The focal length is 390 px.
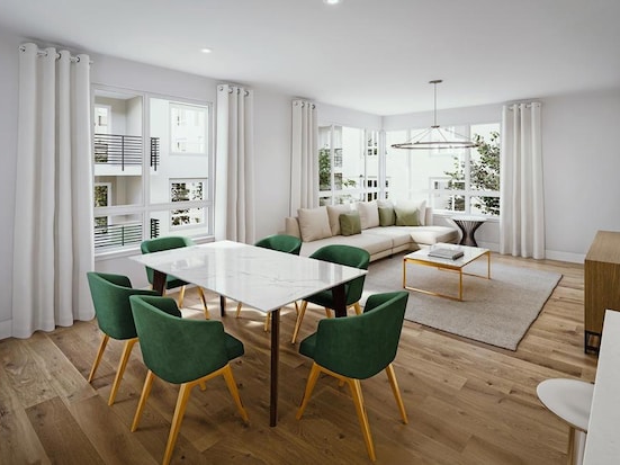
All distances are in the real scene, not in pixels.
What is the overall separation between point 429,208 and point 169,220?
4.78 m

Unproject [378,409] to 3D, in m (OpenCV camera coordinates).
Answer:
(0.41, 1.07, 2.40)

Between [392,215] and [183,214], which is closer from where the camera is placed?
[183,214]

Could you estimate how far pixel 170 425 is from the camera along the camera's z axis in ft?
7.19

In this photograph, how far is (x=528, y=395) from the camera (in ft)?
8.49

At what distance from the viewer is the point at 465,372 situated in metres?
2.88

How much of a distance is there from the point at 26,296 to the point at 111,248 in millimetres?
1067

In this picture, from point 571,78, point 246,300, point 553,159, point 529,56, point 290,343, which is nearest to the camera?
point 246,300

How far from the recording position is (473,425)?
227 cm

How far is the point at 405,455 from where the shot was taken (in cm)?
201

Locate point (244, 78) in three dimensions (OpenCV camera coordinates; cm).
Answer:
(-82, -192, 484)

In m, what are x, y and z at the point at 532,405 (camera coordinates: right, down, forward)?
(1.37, 1.07, 2.48)

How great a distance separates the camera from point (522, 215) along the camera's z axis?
21.5 feet

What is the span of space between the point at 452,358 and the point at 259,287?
171cm

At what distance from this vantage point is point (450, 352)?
318 cm

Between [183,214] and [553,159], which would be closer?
[183,214]

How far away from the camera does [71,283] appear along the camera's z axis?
369 cm

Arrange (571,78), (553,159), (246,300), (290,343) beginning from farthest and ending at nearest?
(553,159)
(571,78)
(290,343)
(246,300)

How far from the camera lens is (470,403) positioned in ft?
8.14

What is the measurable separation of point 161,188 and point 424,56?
3298mm

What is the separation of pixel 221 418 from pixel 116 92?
357 cm

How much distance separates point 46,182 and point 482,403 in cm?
386

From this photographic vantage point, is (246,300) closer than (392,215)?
Yes
